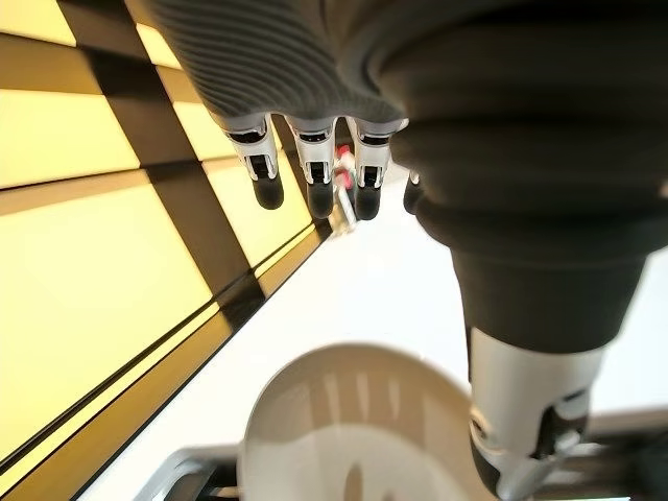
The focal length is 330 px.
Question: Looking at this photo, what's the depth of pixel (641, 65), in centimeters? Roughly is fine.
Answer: 4 cm.

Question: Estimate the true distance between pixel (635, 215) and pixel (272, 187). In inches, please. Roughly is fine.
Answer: 6 in

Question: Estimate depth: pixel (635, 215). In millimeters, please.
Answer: It's roughly 53 mm from the lens.

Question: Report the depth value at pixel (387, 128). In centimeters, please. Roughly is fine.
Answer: Around 14 cm.

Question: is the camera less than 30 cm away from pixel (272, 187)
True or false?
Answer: true

